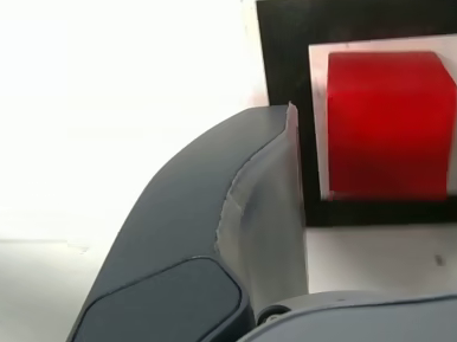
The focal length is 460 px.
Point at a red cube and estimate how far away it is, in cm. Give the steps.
Position in the image: (391, 99)
Endpoints: (327, 126), (454, 126)
Span in the image = 454 − 327 = 127 px
Actual span ≈ 4.0 cm
Distance = focal length × actual span / span in the image = 460 × 4.0 / 127 = 14.5 cm
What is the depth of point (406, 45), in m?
0.17
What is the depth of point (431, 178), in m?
0.15
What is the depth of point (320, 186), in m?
0.21
